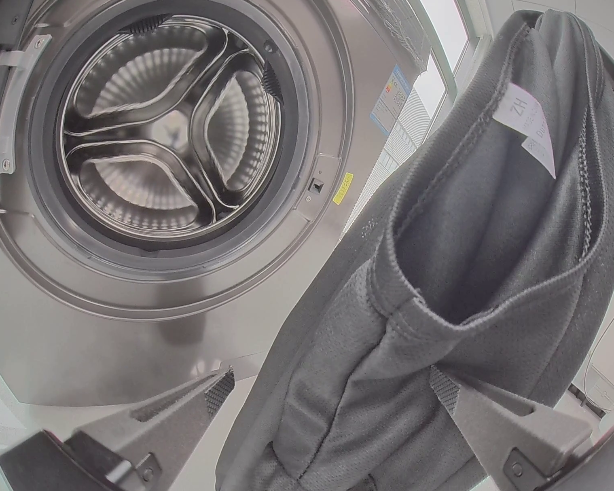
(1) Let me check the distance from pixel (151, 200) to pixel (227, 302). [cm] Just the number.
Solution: 31.7
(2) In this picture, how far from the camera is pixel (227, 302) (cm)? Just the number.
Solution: 30.1
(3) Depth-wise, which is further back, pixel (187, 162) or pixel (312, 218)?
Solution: pixel (187, 162)
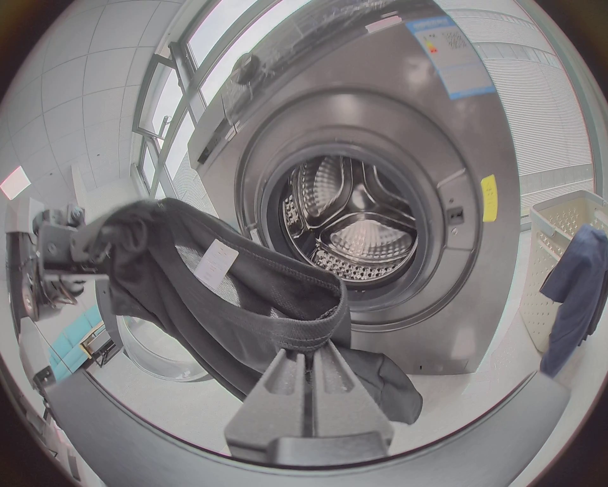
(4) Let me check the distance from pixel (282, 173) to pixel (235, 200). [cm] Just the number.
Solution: 15.3
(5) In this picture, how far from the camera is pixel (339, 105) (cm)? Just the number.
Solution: 17.2
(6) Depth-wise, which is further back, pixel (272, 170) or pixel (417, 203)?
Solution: pixel (272, 170)
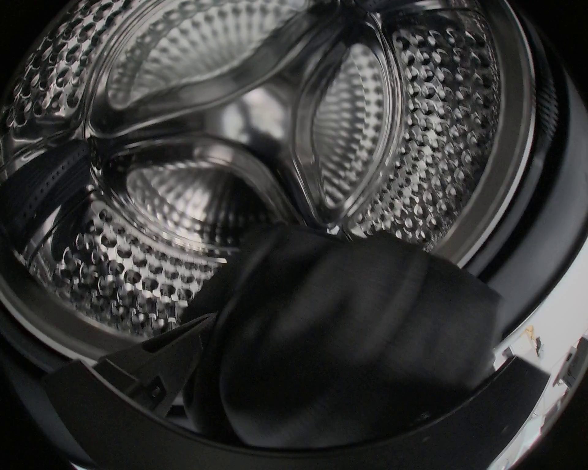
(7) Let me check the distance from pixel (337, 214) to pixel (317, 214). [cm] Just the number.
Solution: 5.6
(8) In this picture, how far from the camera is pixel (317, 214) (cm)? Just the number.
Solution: 29.5
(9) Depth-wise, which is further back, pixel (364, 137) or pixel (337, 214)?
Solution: pixel (337, 214)
